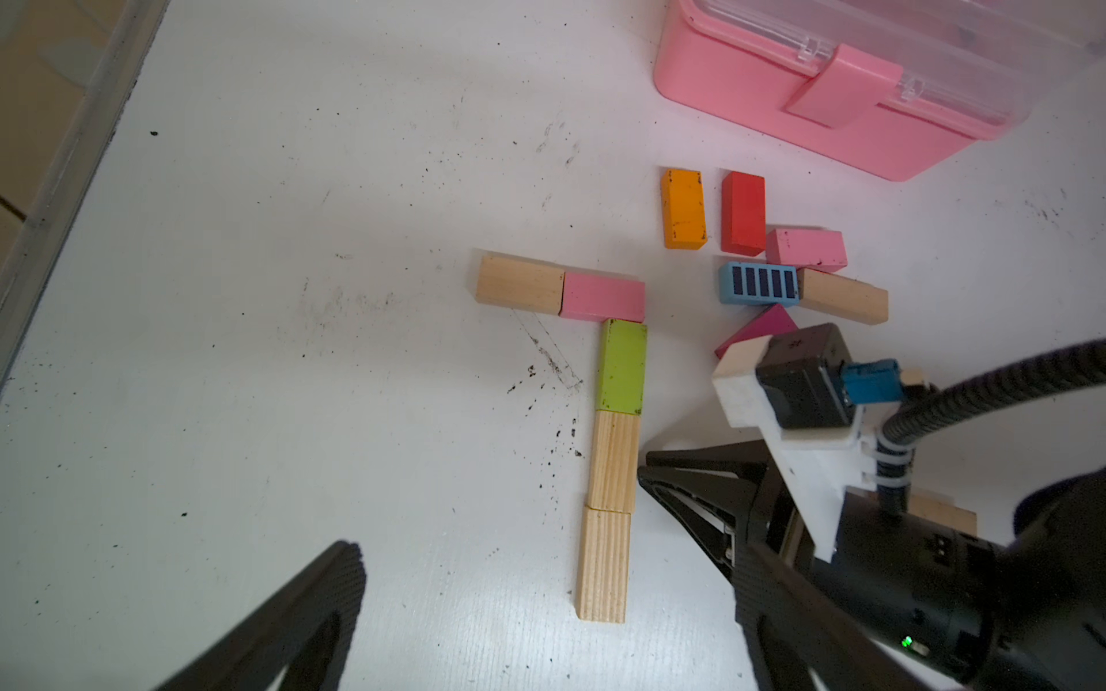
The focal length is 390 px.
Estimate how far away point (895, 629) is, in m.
0.155
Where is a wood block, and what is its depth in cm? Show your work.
Pixel: (516, 284)
Endpoints: (478, 277), (562, 292)
Size in the image = √((562 − 478)² + (292 − 277)²) = 85 px
Physical size ≈ 5.8 cm
Depth = focal length × physical size / size in the image = 390 × 5.8 / 85 = 26.6 cm
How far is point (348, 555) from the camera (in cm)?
8.9
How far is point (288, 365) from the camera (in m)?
0.249
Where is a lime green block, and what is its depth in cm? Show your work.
Pixel: (624, 334)
Endpoints: (619, 412), (625, 321)
Size in the image = √((625 − 619)² + (412 − 321)²) = 91 px
Physical size ≈ 5.9 cm
Depth = focal length × physical size / size in the image = 390 × 5.9 / 91 = 25.3 cm
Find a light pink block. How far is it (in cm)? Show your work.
Pixel: (800, 248)
Endpoints: (766, 247), (845, 252)
Size in the image = √((845 − 766)² + (252 − 247)²) = 79 px
Physical size ≈ 6.4 cm
Depth = focal length × physical size / size in the image = 390 × 6.4 / 79 = 31.6 cm
